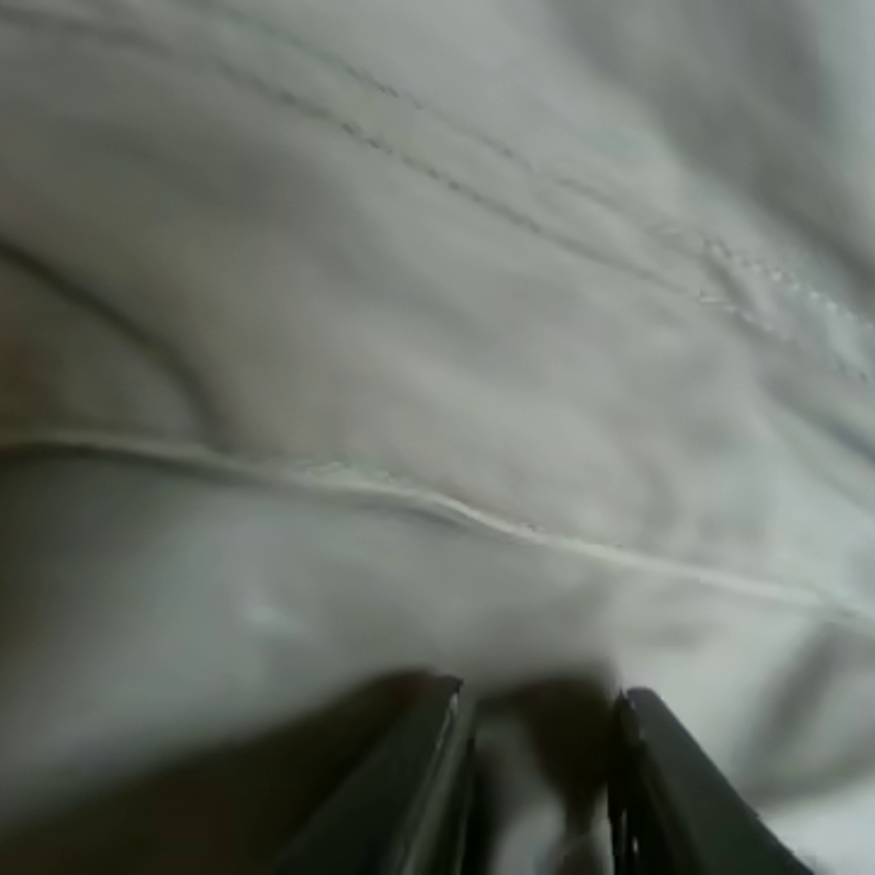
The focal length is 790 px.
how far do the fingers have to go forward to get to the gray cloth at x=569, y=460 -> roughly 0.7 inches
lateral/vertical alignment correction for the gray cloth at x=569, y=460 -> right by 0.1 inches, up by 1.0 inches
